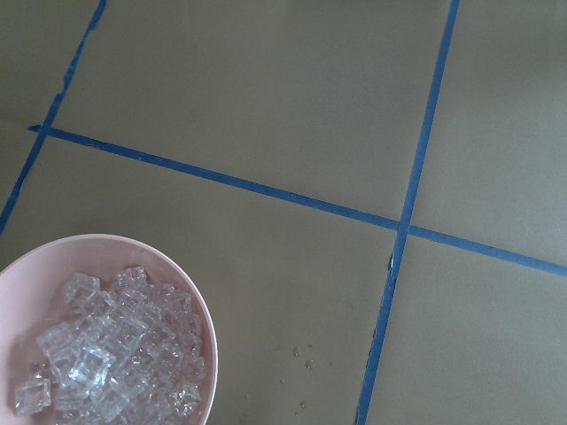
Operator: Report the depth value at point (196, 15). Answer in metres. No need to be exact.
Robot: The depth is 0.48 metres.
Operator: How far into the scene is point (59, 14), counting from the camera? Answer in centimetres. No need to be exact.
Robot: 48 centimetres or so.
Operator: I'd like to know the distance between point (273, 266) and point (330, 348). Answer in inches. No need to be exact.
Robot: roughly 4 inches
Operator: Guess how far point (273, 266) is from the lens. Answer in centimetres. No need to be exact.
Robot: Point (273, 266) sits about 42 centimetres away.
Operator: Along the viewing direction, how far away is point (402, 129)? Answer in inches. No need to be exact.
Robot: Roughly 18 inches.
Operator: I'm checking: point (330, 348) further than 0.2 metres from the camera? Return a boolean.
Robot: true
